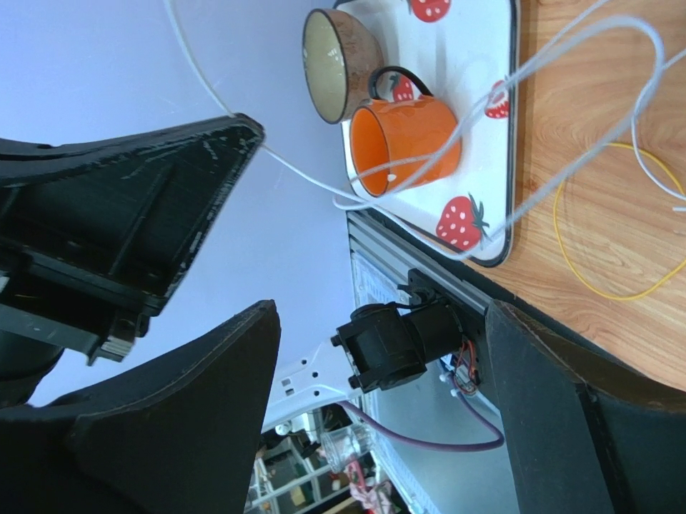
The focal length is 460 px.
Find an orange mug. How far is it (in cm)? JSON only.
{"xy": [404, 129], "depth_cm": 42.5}
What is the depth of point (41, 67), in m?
0.527
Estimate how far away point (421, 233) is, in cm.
55.6
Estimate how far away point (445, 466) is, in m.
0.721
